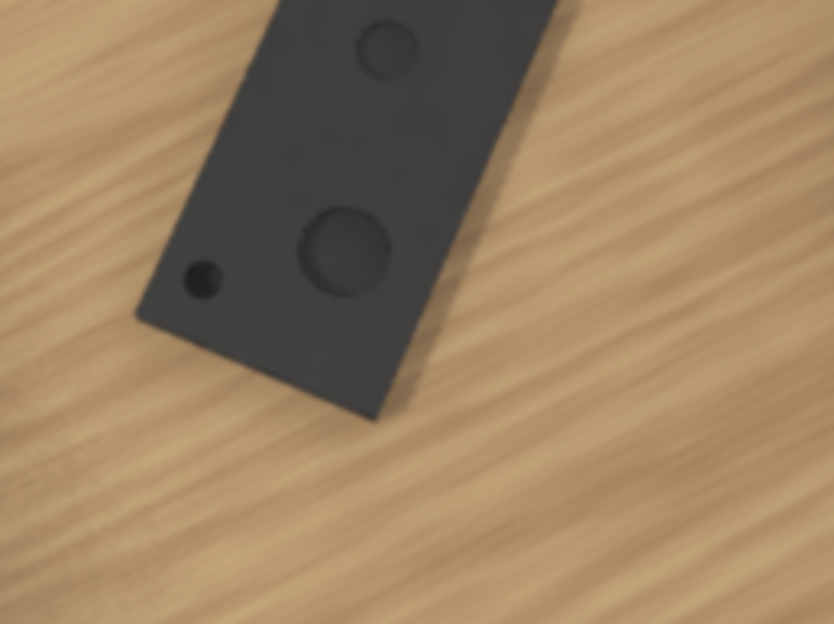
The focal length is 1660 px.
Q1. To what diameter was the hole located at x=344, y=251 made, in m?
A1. 0.022

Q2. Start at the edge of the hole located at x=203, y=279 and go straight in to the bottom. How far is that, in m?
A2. 0.007

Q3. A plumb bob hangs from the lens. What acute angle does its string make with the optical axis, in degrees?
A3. 11

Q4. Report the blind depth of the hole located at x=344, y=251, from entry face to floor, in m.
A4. 0.004

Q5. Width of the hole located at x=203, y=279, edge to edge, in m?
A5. 0.009

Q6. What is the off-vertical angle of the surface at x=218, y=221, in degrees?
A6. 90

